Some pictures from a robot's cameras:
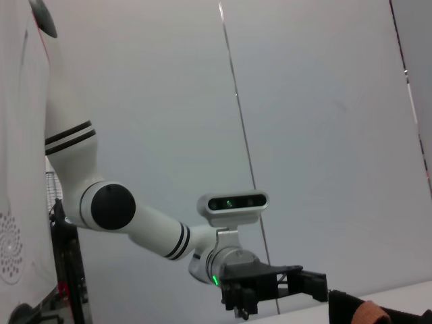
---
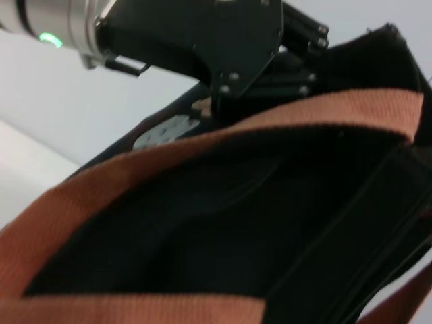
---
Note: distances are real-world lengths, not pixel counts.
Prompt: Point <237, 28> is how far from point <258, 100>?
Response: 4.0 cm

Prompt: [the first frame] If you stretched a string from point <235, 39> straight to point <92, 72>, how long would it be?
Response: 33.8 cm

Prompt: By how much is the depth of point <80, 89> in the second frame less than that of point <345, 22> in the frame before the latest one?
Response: 23.4 cm

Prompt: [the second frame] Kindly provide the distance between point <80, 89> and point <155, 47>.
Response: 57.7 cm

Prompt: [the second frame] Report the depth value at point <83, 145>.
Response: 80.4 cm

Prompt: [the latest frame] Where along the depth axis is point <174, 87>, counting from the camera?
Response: 79.0 cm

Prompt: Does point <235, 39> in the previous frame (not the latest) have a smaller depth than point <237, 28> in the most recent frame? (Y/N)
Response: N

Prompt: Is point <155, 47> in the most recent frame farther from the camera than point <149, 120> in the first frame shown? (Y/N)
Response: N

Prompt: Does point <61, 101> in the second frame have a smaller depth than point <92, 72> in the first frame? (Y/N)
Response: Y

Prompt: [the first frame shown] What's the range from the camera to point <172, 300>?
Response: 91.7 cm

